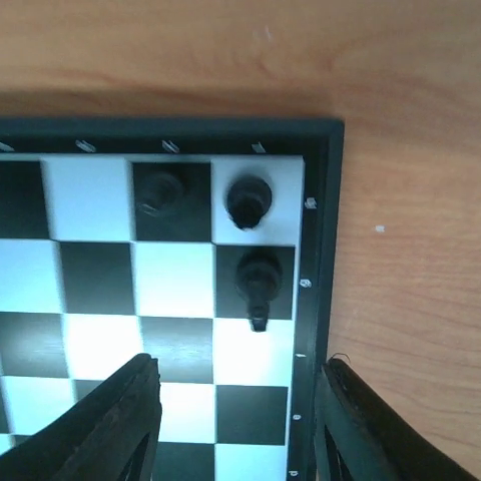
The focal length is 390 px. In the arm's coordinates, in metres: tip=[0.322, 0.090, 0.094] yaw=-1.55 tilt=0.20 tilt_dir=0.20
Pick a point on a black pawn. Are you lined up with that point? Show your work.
Black pawn: pixel (249, 200)
Going straight down, the gripper lands at: (247, 292)
Offset right in the picture ≈ 0.001 m
Offset up in the picture ≈ 0.035 m
Picture right, in the arm's axes = (cos(yaw), sin(yaw)) = (cos(-1.55), sin(-1.55)) = (0.021, -1.000)
Picture up, in the arm's axes = (-sin(yaw), cos(yaw)) = (1.000, 0.021)
Move = offset right · picture right + offset up · picture up = 0.001 · (0.021, -1.000) + 0.035 · (1.000, 0.021) = (0.035, 0.000) m
New position = tip + move = (0.322, 0.090) + (0.035, 0.000) = (0.357, 0.090) m
Distance to move = √(0.035² + 0.000²) = 0.035 m
Lined up (within 0.02 m)? 0.035 ≥ 0.02, so no
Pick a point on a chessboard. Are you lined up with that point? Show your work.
Chessboard: pixel (68, 261)
Going straight down, the gripper lands at: (247, 292)
Offset right in the picture ≈ -0.072 m
Offset up in the picture ≈ 0.008 m
Picture right, in the arm's axes = (cos(yaw), sin(yaw)) = (cos(-1.55), sin(-1.55)) = (0.021, -1.000)
Picture up, in the arm's axes = (-sin(yaw), cos(yaw)) = (1.000, 0.021)
Move = offset right · picture right + offset up · picture up = -0.072 · (0.021, -1.000) + 0.008 · (1.000, 0.021) = (0.006, 0.072) m
New position = tip + move = (0.322, 0.090) + (0.006, 0.072) = (0.328, 0.162) m
Distance to move = √(0.006² + 0.072²) = 0.072 m
Lined up (within 0.02 m)? 0.072 ≥ 0.02, so no
